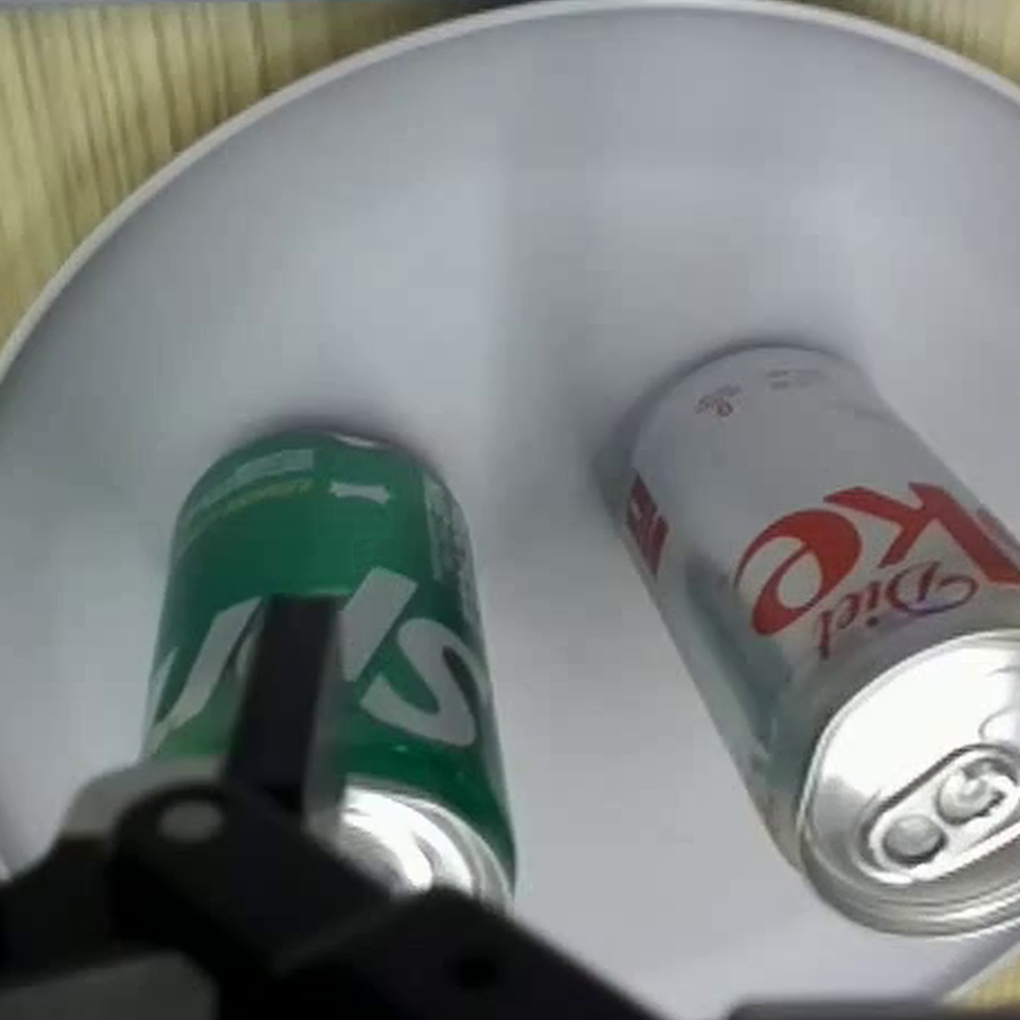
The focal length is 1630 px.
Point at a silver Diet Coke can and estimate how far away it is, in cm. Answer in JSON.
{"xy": [913, 678], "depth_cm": 22.2}
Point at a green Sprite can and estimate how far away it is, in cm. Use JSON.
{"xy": [316, 515], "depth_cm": 27.5}
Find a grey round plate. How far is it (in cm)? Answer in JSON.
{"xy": [605, 186], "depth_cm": 29.4}
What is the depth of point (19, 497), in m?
0.301
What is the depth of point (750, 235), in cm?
30.1
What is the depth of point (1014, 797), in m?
0.233
